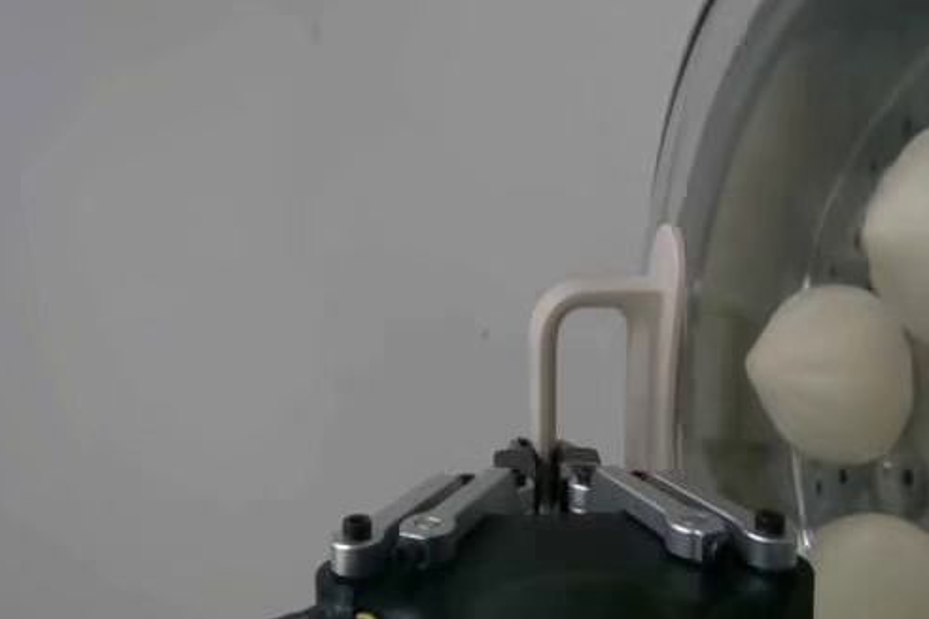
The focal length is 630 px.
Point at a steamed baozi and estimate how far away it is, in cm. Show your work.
Position in the image: (829, 371)
Edge pixels: (796, 293), (877, 456)
Apparent size = sqrt((877 - 796)^2 + (456 - 293)^2) = 182 px
Real size ≈ 7.3 cm
Depth = focal length * real size / apparent size = 630 * 7.3 / 182 = 25.3 cm
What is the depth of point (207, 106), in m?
0.464
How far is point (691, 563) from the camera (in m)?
0.129
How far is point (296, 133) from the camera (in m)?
0.471
